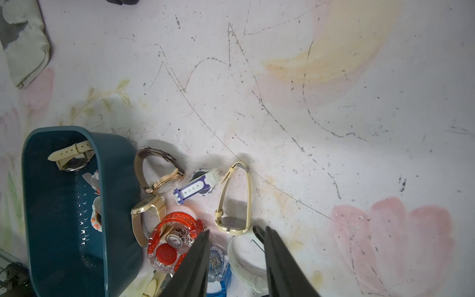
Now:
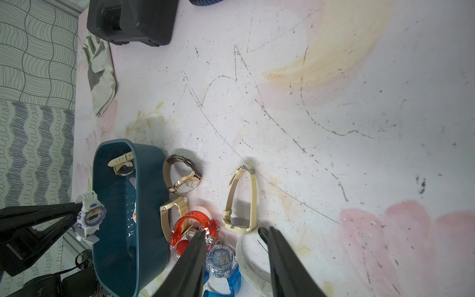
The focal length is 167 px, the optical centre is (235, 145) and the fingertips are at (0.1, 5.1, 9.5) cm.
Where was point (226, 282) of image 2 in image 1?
[219, 285]
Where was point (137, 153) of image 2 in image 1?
[99, 146]
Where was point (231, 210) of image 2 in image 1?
[222, 210]
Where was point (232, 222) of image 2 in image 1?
[224, 223]
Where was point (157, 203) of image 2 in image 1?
[127, 204]
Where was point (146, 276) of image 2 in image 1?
[116, 287]
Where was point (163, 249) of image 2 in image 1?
[135, 255]
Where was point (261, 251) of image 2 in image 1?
[252, 248]
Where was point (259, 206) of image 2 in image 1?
[252, 205]
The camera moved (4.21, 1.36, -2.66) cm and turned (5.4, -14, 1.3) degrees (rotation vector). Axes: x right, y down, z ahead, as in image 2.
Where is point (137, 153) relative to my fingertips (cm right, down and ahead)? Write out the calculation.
Match in image 1: (99, 146)
Lens distortion: small
Corrected for the turn = (99, 146) rotated by (-5.4, 14, -1.3) degrees = (156, 163)
Shift in x = 156 - 137 = 19 px
Pixels from centre = 156 - 235 = -79 px
Depth = (focal length × move right - pixels from centre × move ahead) / shift = (167 × 4.21 - (-79) × (-2.66)) / 19 = (703.07 - 210.14) / 19 = 492.93 / 19 = 25.9 cm
Right of the camera = (x - centre x) × depth / focal length = (137 - 235) × 25.9 / 167 = -15.2 cm
Down from the camera = (y - centre y) × depth / focal length = (153 - 145) × 25.9 / 167 = 1.2 cm
Offset = (right, down, depth) - fingertips = (-15.2, 1.2, 25.9) - (0.1, 5.1, 9.5) = (-15.3, -3.9, 16.4) cm
Between the fingers? no
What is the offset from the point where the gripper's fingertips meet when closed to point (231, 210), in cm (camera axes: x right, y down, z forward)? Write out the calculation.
Match in image 1: (222, 210)
Lens distortion: small
Corrected for the turn = (222, 210) rotated by (-5.4, 14, -1.3) degrees = (265, 230)
Shift in x = 265 - 231 = 34 px
Pixels from centre = 265 - 235 = 30 px
Depth = (focal length × move right - pixels from centre × move ahead) / shift = (167 × 4.21 - 30 × (-2.66)) / 34 = (703.07 - (-79.8)) / 34 = 782.87 / 34 = 23.0 cm
Right of the camera ≈ -0.5 cm
Down from the camera ≈ 8.4 cm
Offset = (right, down, depth) - fingertips = (-0.5, 8.4, 23.0) - (0.1, 5.1, 9.5) = (-0.6, 3.3, 13.5) cm
Between the fingers? no
